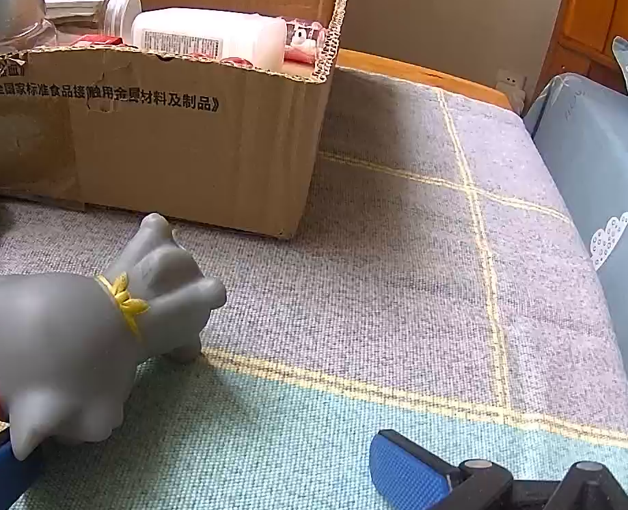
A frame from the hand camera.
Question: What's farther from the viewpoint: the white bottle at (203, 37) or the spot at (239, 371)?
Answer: The white bottle at (203, 37).

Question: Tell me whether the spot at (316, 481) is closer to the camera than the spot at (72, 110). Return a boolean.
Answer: True

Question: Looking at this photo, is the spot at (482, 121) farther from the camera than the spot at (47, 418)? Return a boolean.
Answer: True

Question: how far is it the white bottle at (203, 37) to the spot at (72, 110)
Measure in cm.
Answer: 11.7cm.

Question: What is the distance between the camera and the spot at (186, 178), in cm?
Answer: 19.9cm.

